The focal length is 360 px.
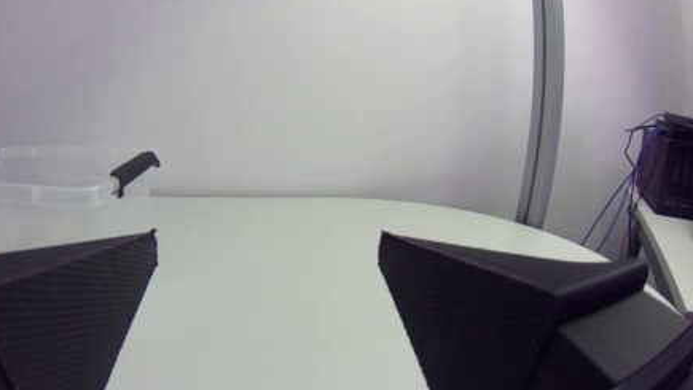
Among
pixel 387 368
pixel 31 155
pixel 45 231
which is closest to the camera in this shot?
pixel 45 231

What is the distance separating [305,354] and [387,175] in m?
0.567

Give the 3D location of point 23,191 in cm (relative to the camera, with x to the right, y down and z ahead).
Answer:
(-27.8, 0.8, 22.4)

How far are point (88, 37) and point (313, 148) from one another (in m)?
0.580

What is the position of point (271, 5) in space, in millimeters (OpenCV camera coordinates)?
(-145, -396, 672)

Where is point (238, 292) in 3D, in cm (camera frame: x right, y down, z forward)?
(-13.4, 12.8, 44.0)

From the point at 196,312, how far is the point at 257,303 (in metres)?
0.075

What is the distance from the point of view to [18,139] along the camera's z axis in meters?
0.622

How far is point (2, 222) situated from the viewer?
238mm

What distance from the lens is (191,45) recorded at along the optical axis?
2.173 feet

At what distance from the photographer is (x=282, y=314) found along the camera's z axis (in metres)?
0.408

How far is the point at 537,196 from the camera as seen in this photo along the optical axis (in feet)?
2.244

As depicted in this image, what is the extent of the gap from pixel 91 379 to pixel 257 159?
2.442ft

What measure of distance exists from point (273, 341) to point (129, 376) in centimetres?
15.3

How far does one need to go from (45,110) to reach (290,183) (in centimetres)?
62.9

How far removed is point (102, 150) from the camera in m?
0.390

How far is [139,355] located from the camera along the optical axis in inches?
11.71

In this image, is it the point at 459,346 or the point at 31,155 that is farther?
the point at 31,155

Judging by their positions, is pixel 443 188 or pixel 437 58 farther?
pixel 443 188

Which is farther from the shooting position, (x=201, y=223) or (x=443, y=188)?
(x=443, y=188)

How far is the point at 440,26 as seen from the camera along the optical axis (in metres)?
0.766

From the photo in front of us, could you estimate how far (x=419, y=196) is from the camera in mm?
894

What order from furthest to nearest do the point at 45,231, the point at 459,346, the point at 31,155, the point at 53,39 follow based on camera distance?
the point at 53,39 > the point at 31,155 > the point at 45,231 > the point at 459,346
